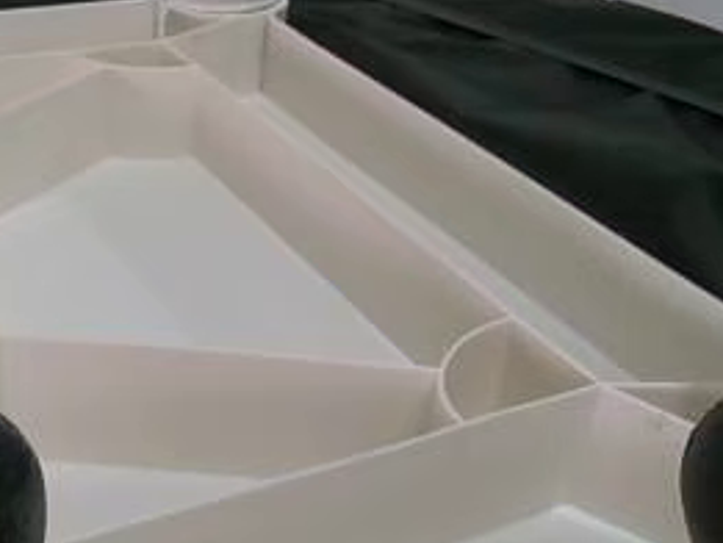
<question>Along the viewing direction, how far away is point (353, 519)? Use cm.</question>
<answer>20.2 cm</answer>
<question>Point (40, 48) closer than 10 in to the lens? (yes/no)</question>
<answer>no</answer>
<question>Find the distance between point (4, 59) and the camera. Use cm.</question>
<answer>36.9 cm</answer>
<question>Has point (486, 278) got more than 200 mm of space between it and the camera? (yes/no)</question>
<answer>yes</answer>
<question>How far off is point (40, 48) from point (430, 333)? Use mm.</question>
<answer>199 mm</answer>
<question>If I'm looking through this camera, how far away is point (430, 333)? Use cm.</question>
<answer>27.9 cm</answer>
